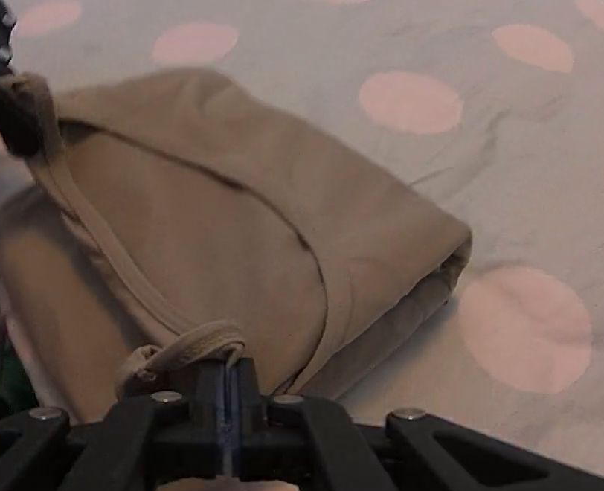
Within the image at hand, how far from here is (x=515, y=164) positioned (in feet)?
1.07

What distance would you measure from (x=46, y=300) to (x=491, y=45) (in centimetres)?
38.2

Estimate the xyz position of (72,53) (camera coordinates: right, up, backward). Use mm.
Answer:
(-193, 165, -428)

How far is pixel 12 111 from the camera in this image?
0.761ft

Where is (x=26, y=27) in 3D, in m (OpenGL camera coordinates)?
(-0.269, 0.220, -0.475)

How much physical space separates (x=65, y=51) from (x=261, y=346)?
1.210 ft

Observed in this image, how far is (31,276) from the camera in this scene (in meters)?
0.24

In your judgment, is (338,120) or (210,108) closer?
(210,108)

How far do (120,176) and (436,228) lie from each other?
14.6 cm

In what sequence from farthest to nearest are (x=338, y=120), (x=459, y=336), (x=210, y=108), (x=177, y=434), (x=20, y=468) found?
1. (x=338, y=120)
2. (x=210, y=108)
3. (x=459, y=336)
4. (x=177, y=434)
5. (x=20, y=468)

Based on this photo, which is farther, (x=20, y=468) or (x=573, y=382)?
(x=573, y=382)

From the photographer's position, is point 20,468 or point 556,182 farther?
point 556,182

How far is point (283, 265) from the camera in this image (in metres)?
0.22

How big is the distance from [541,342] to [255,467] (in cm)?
19.6

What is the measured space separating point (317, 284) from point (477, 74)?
26.0 cm

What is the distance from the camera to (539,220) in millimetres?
298

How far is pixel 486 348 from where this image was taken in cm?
24.9

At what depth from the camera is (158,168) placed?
258 mm

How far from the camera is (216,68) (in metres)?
0.40

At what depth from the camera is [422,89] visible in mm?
374

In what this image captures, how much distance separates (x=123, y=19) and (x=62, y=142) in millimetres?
268

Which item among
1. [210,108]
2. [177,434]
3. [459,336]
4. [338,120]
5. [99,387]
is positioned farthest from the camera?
[338,120]

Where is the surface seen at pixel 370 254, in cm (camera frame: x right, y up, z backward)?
(2.8, -0.4, -22.6)
